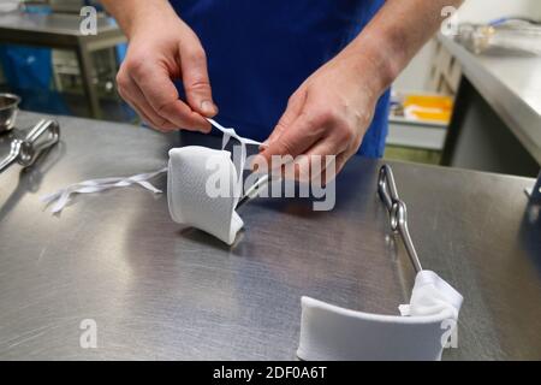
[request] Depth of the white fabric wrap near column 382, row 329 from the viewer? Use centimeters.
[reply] About 38.9 centimeters
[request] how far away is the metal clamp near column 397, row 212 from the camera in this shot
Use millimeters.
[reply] About 561 millimeters
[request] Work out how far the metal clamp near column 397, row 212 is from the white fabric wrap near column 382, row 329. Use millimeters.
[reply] About 197 millimeters
